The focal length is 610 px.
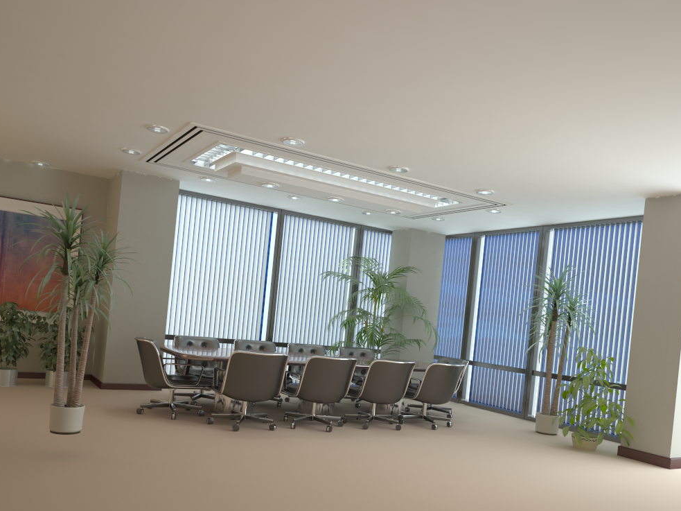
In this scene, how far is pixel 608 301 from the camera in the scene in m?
8.58

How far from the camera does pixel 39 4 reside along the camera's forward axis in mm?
4003

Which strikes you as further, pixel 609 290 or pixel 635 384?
pixel 609 290

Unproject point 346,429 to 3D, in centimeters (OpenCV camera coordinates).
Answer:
(6, 203, 698)

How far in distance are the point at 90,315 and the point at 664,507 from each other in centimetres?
490

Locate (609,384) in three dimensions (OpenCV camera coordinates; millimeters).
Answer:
(3683, 1754, 8180)

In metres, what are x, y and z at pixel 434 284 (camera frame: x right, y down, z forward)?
(1.75, 0.54, 11.35)

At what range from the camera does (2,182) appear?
8.68 metres

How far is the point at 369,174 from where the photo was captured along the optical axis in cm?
741

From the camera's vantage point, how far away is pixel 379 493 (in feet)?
14.6

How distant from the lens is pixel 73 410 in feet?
15.1

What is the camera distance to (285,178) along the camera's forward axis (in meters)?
7.56

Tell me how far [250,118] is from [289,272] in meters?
5.15

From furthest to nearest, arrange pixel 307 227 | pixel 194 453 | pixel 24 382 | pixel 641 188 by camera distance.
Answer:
pixel 307 227
pixel 24 382
pixel 641 188
pixel 194 453

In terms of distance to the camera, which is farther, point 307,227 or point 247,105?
point 307,227

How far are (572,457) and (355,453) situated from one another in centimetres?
258

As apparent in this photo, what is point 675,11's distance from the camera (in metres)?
3.32

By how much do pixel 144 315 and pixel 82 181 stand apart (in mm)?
2248

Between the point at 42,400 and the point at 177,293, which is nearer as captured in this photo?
the point at 42,400

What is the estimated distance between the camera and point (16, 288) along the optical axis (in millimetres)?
8638

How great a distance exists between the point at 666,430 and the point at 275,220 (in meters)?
6.67

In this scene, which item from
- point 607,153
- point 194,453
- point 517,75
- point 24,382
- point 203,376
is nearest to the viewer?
point 517,75

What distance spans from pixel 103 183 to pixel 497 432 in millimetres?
6739
